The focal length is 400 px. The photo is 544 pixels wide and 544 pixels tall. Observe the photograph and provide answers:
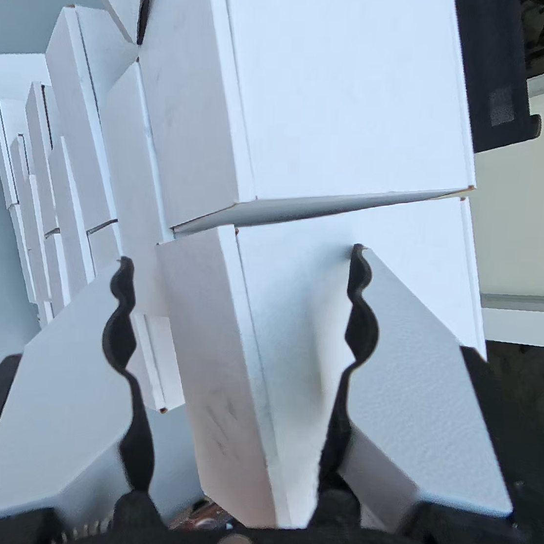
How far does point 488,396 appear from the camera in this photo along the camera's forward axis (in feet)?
0.263

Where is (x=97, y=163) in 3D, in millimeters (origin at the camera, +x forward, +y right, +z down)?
(194, -88, -54)

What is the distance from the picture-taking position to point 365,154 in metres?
0.157

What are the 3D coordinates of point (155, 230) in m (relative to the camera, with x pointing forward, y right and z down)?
(0.158, -0.048, -0.016)

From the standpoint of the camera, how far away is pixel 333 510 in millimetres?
58

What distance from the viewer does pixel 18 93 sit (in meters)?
0.440

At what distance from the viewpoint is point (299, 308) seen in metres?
0.132

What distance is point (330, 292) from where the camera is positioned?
5.60 inches

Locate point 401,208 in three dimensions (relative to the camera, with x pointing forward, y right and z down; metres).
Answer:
(0.175, 0.054, -0.026)

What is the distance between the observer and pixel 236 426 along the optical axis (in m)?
0.130

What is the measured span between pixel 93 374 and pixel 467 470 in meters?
0.071

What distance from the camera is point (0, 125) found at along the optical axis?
0.381 meters

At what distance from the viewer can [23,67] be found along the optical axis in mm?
446
